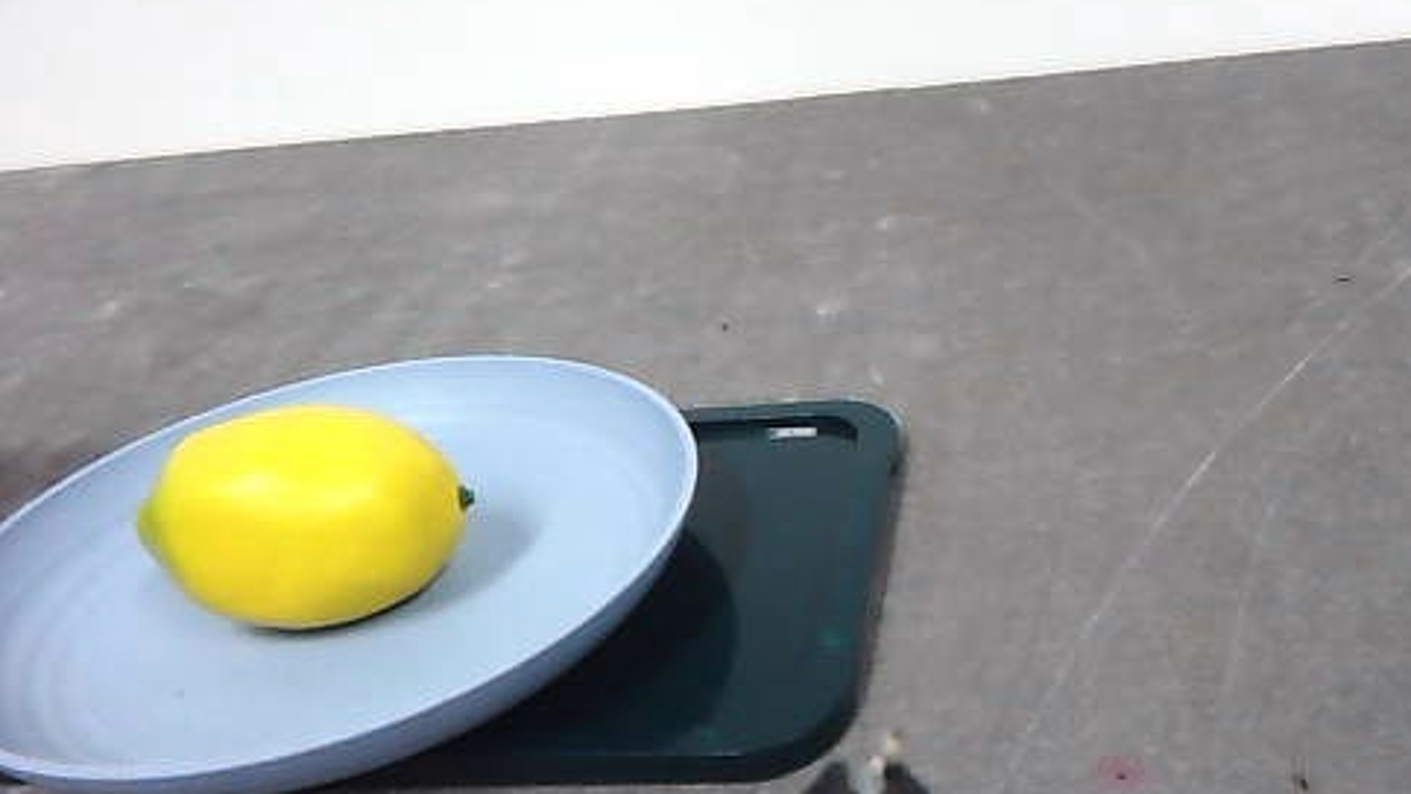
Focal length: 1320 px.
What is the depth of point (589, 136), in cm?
71.9
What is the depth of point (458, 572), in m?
0.369
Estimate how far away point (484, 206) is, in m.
0.643
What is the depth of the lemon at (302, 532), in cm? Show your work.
Actual size ≈ 5.8 cm
Endpoints: (302, 405), (302, 631)
Apparent size = 631 - 405 = 226 px
Depth = focal length · actual size / apparent size = 1320 · 5.8 / 226 = 33.9 cm
